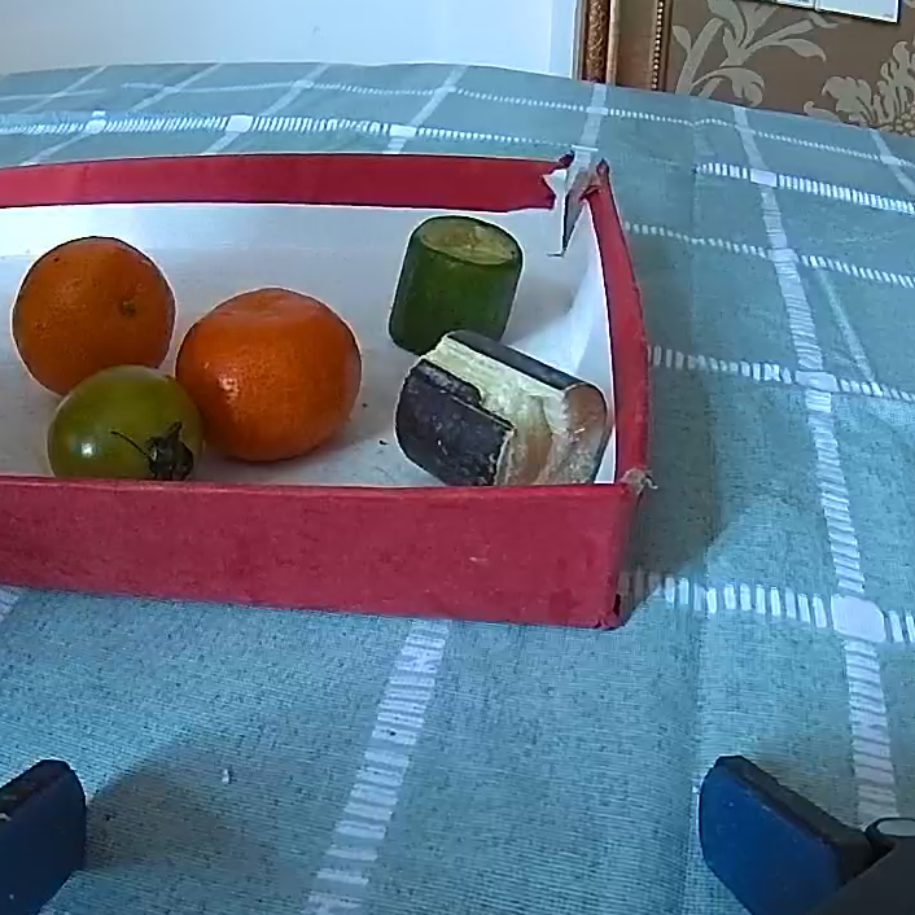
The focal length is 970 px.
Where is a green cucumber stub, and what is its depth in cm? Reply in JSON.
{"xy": [464, 263], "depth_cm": 25.5}
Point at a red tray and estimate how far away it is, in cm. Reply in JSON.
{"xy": [515, 556], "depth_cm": 17.7}
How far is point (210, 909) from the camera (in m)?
0.141
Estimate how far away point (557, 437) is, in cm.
19.8
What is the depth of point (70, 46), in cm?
80.8
